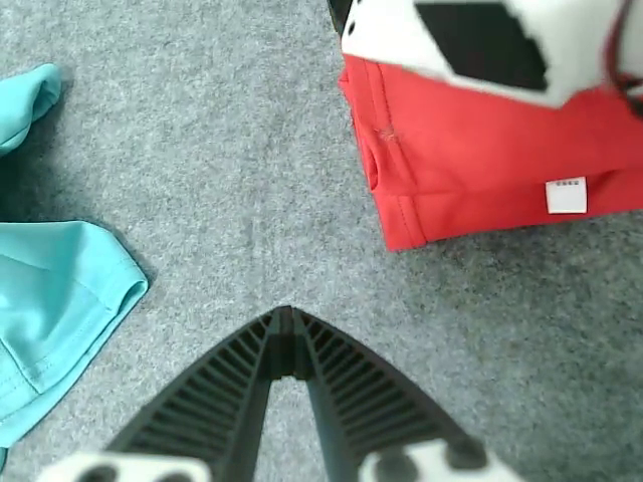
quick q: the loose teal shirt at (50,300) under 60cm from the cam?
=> Yes
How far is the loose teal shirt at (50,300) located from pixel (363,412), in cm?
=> 23.3
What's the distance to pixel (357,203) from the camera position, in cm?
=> 24.0
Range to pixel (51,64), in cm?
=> 28.9
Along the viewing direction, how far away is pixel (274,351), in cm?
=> 11.7
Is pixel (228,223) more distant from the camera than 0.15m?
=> Yes
